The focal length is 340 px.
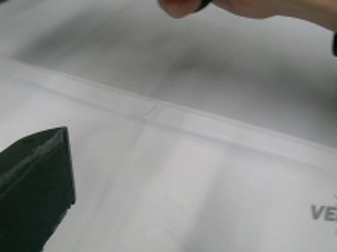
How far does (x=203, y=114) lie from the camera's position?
24.2 centimetres

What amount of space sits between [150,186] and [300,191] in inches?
3.75

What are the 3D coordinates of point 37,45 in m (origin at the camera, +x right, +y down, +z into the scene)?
(-0.102, -0.064, 0.274)

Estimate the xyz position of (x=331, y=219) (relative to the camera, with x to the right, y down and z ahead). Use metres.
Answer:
(0.099, 0.057, 0.195)

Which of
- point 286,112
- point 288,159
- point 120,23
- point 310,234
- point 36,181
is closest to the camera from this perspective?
point 36,181

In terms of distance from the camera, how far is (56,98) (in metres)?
0.238

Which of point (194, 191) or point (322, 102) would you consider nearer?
point (194, 191)

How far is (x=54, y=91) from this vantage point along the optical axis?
9.58 inches

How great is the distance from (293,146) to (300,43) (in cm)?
14.0

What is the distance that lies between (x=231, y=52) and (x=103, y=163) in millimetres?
159

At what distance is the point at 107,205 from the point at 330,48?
0.268 meters

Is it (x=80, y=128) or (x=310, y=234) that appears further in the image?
(x=80, y=128)

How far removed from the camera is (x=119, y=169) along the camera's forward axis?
20.4 centimetres

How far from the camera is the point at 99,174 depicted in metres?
0.201

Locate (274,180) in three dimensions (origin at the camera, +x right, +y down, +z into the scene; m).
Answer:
(0.068, 0.035, 0.210)

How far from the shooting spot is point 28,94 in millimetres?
238

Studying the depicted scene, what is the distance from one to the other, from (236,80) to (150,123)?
0.088m

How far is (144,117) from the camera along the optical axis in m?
0.234

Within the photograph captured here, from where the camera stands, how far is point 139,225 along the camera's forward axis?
182mm

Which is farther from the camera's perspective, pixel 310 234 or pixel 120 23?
pixel 120 23

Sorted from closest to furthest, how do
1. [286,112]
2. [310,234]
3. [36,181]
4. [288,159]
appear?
[36,181]
[310,234]
[288,159]
[286,112]

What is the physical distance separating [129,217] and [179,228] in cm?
2.7

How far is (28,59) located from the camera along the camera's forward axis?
0.860 ft
